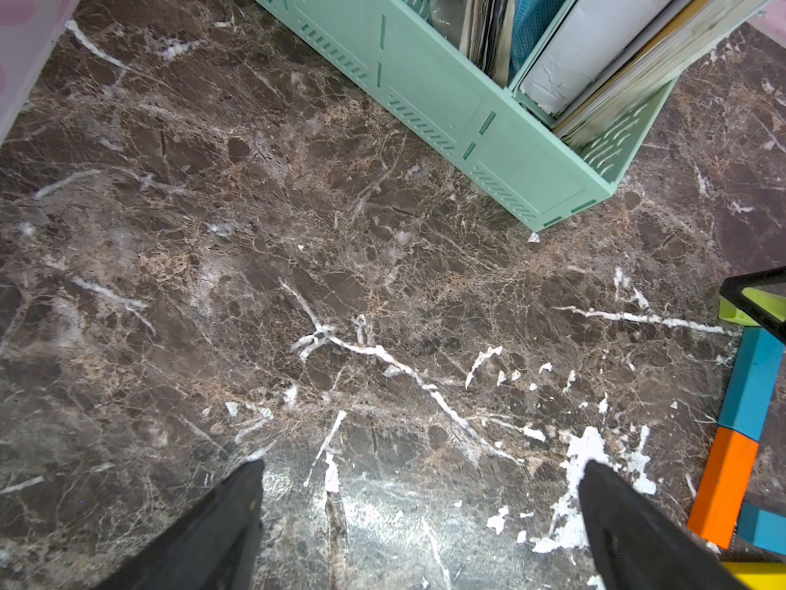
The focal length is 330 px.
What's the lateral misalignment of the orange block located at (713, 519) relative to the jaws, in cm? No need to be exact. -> right: 25 centimeters
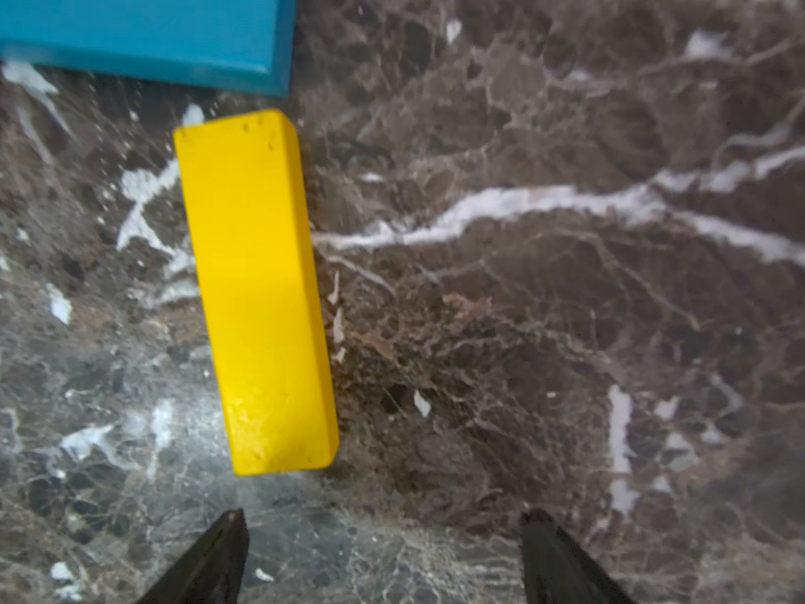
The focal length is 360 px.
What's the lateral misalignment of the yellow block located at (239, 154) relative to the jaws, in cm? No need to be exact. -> left: 4 centimeters
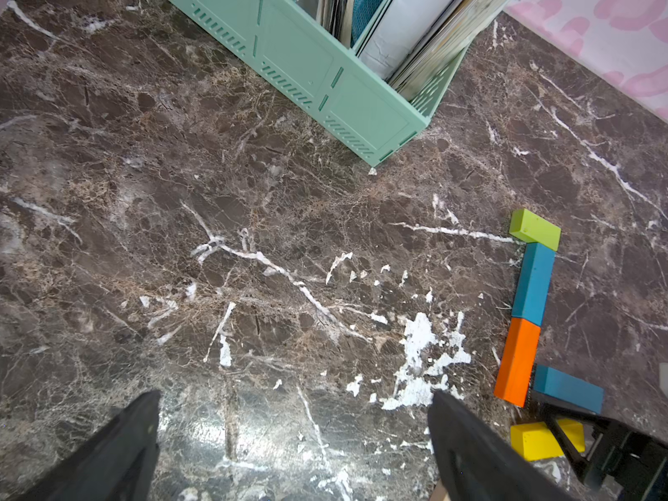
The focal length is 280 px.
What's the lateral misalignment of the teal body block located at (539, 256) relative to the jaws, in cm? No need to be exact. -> right: 30 centimeters
